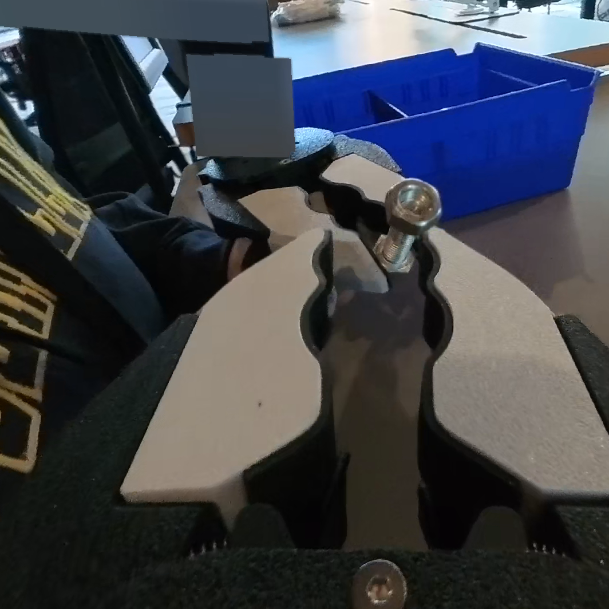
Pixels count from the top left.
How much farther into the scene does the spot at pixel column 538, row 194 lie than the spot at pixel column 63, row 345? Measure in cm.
18.5 cm.

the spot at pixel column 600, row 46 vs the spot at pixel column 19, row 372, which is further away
The spot at pixel column 600, row 46.

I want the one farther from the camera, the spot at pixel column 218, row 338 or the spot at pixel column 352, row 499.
The spot at pixel column 352, row 499.

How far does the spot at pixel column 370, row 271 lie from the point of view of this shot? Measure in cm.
17.2 cm.

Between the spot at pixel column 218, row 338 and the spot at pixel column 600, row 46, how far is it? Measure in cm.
79.6 cm.

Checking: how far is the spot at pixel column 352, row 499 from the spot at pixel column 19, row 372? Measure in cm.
14.2 cm.

